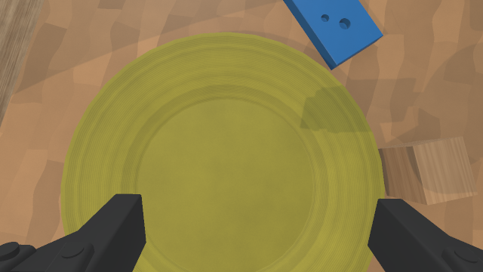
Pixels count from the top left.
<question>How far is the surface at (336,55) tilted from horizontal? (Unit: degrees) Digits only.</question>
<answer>1</answer>
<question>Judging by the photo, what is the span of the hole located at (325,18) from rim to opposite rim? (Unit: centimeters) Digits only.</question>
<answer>0.7</answer>
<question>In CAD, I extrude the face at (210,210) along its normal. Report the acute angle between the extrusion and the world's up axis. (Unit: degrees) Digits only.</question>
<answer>0</answer>
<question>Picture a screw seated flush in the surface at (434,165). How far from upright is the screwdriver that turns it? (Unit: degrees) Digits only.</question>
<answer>0</answer>
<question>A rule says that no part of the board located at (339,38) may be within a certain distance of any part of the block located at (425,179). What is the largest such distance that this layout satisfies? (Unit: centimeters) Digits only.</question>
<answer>7.6</answer>
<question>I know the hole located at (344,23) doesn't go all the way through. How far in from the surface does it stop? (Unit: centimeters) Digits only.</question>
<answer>0.7</answer>
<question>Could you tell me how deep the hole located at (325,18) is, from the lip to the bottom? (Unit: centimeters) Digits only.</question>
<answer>0.5</answer>
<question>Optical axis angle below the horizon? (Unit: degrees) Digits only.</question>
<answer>85</answer>
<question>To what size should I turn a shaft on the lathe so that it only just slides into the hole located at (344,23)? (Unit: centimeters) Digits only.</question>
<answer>1.0</answer>
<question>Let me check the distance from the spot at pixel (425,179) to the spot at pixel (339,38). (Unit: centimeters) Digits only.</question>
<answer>12.2</answer>
